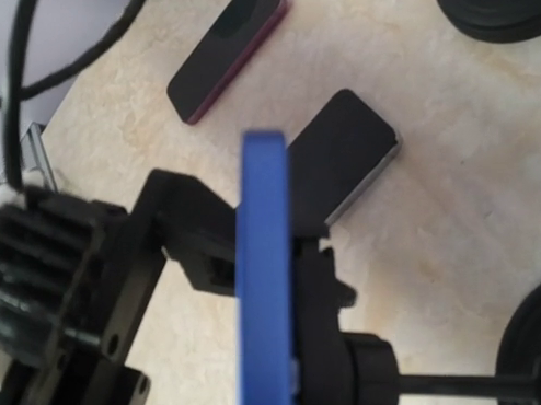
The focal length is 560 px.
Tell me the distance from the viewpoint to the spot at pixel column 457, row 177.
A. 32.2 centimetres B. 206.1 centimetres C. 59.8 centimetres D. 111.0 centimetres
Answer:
A. 32.2 centimetres
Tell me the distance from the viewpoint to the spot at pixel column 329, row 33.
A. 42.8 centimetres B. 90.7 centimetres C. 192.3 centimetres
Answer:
A. 42.8 centimetres
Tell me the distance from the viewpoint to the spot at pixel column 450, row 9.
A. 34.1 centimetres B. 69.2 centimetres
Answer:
A. 34.1 centimetres
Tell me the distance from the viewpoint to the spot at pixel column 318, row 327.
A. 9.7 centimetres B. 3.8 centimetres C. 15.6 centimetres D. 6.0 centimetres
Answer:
A. 9.7 centimetres
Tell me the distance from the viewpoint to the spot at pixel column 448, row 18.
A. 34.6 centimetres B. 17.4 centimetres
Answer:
A. 34.6 centimetres
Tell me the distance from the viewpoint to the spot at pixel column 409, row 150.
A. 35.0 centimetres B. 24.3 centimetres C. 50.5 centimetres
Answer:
A. 35.0 centimetres
